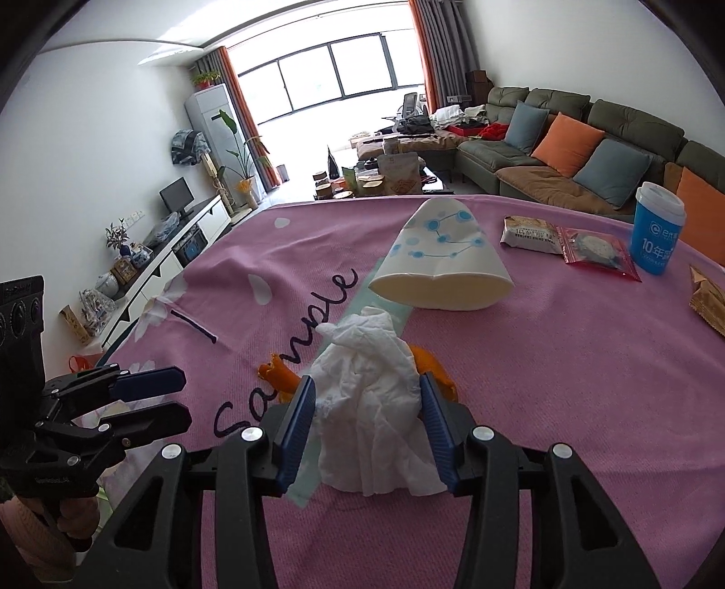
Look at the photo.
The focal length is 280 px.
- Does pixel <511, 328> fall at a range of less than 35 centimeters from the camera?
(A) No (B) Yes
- B
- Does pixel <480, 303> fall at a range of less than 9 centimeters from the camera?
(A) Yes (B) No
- B
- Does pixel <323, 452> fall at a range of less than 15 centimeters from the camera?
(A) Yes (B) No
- A
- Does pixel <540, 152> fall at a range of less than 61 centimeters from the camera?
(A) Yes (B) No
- B
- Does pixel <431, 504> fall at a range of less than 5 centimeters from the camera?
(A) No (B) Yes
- A
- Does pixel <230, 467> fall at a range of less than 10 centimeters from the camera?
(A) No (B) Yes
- B
